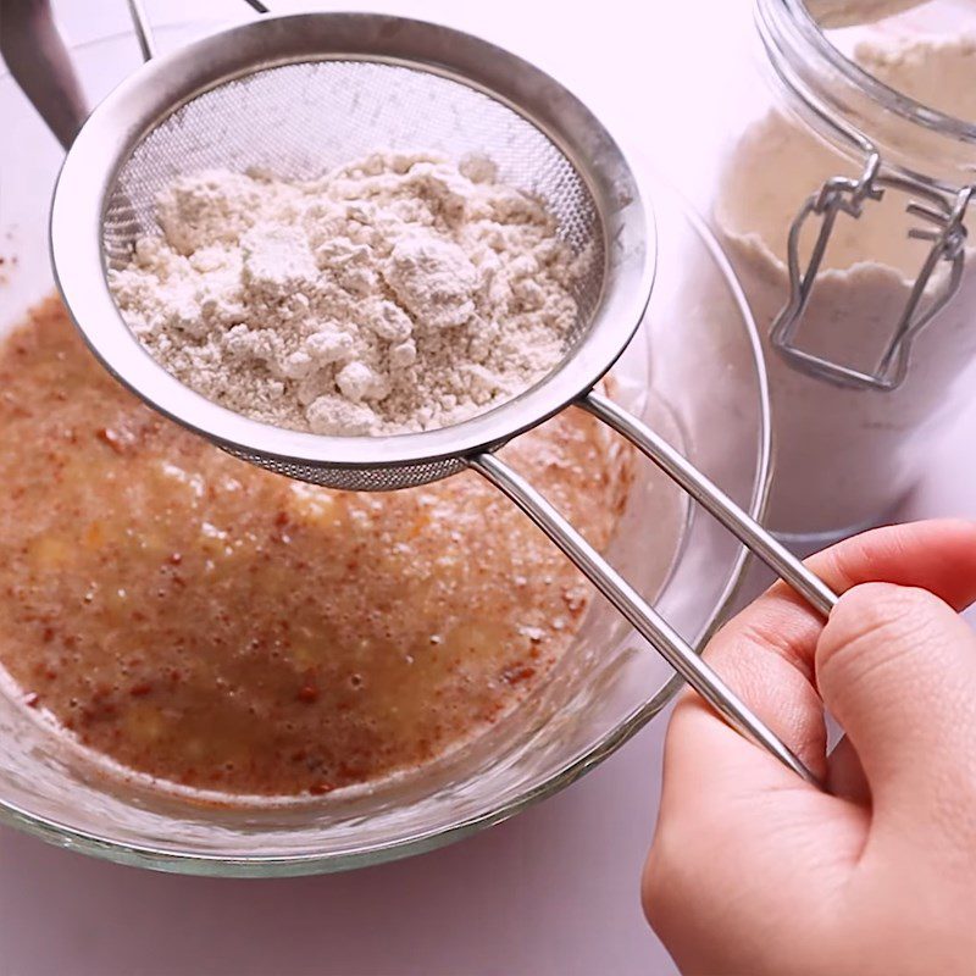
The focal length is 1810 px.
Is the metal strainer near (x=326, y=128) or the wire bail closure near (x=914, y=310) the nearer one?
The wire bail closure
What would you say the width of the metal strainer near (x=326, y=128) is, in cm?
10.6 cm
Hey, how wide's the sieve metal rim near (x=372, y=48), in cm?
12.7 cm
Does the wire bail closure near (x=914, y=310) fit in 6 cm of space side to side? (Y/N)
Y
